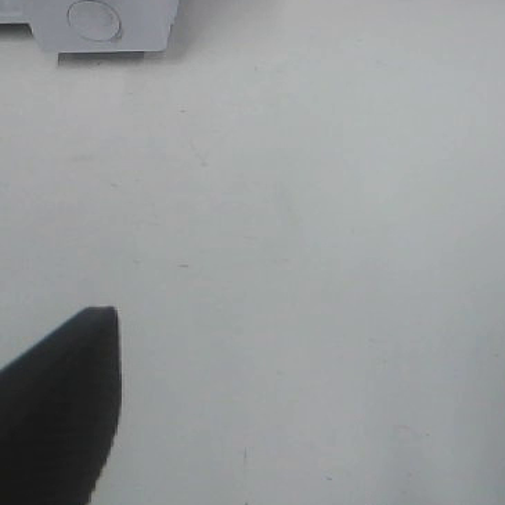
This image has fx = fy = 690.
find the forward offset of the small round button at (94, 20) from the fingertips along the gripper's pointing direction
Approx. 39.8 centimetres.
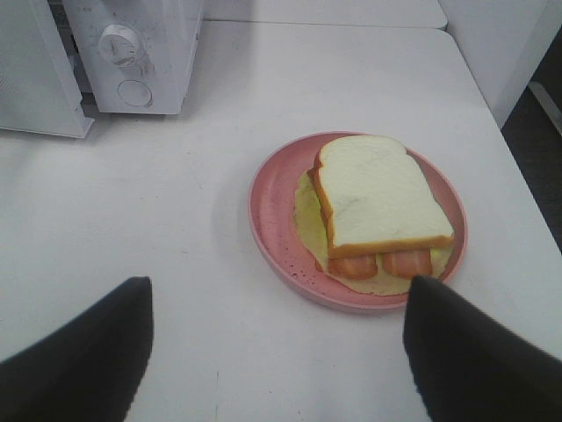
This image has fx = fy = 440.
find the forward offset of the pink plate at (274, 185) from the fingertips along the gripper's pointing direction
Approx. 32.7 centimetres.
